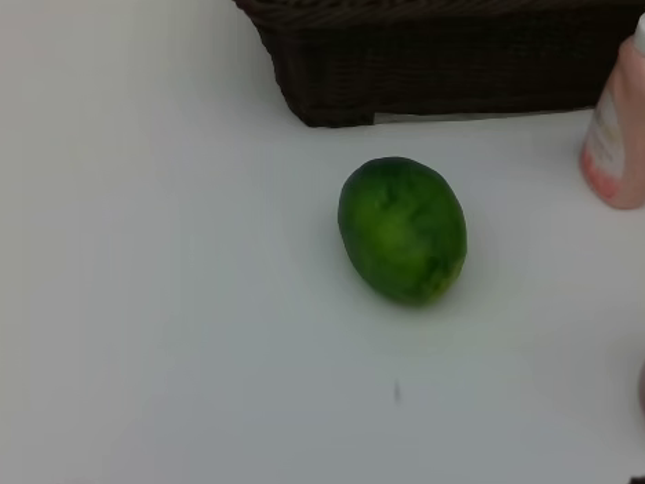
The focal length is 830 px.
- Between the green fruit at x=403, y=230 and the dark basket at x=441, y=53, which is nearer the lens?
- The green fruit.
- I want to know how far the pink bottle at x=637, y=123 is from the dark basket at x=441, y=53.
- Just about 4.6 in.
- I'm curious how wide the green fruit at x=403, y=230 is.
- Around 2.5 in, I'd say.
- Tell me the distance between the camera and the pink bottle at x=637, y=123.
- Estimated at 17.5 in.
